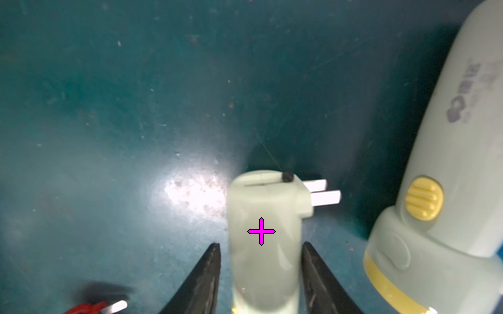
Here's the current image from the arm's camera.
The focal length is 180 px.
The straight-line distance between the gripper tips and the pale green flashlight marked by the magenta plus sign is one inch.
